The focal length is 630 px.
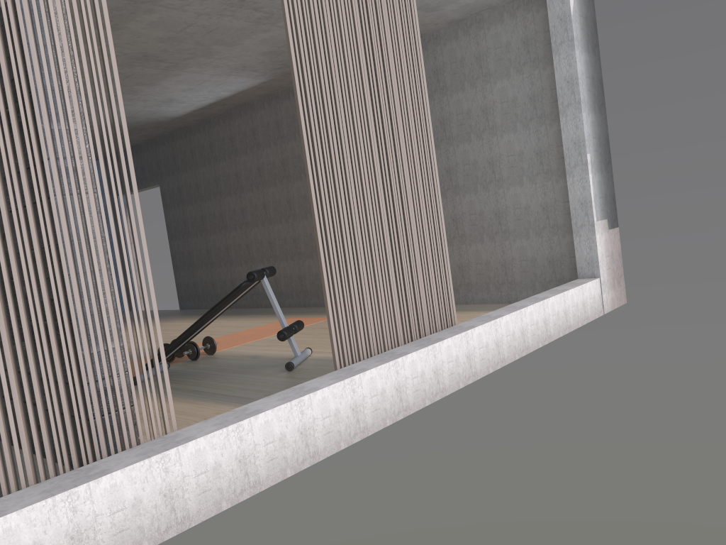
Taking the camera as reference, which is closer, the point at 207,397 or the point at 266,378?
the point at 207,397

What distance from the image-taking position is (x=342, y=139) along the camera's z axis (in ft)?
11.0

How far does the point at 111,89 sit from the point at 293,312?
18.3ft

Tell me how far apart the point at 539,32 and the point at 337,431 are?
4.24 metres

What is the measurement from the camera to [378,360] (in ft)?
10.7

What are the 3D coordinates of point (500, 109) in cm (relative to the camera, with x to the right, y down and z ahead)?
(129, -154, 593)

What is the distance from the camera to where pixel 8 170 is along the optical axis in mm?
2148

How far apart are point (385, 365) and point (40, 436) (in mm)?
1835

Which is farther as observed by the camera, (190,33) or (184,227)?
(184,227)

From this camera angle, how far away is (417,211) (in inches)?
149

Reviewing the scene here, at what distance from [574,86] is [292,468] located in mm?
3926

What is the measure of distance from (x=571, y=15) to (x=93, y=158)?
13.6ft

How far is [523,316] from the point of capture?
13.9 feet

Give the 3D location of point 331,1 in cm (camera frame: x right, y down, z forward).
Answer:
(-17, -143, 333)

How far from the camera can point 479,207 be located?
6.24 meters

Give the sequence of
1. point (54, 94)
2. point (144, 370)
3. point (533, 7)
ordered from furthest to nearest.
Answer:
1. point (533, 7)
2. point (54, 94)
3. point (144, 370)

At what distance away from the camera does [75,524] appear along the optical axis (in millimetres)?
2033

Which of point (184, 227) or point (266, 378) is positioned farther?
point (184, 227)

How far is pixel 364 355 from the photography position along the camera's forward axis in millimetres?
3382

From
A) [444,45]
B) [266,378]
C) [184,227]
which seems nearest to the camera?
[266,378]

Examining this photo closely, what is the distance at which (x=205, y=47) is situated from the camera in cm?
575

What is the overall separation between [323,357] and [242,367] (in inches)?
25.3

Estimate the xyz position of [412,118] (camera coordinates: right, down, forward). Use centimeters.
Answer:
(30, -93, 379)
